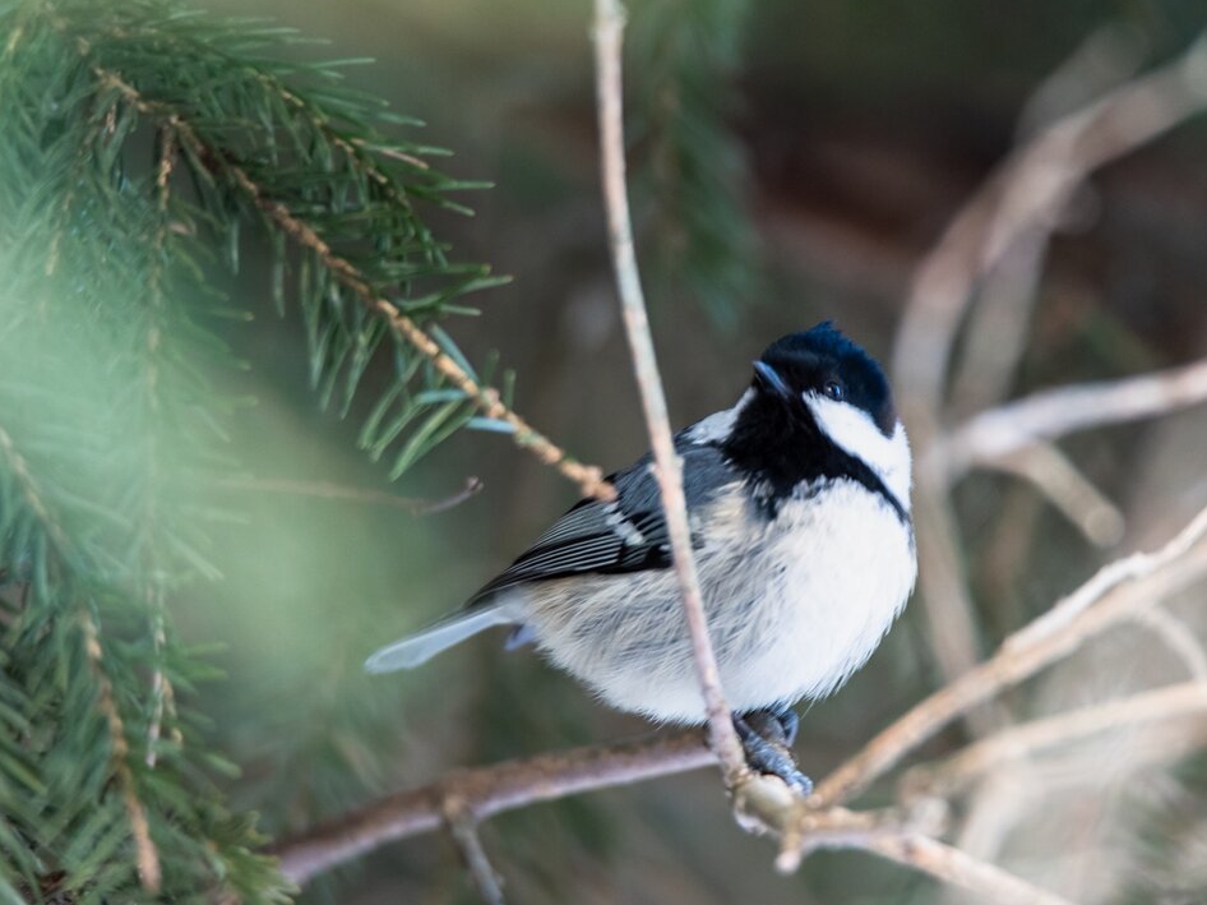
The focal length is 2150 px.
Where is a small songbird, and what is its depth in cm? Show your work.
Location: (748, 548)
Opposite edges: (375, 672), (903, 446)
Span in pixels = √((903 − 375)² + (672 − 446)²) = 574 px
Real span ≈ 10.5 cm
Depth = focal length × real span ÷ span in pixels = 2150 × 10.5 ÷ 574 = 39.3 cm
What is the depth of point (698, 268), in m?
0.435
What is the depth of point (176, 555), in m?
0.299
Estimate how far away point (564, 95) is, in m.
0.545
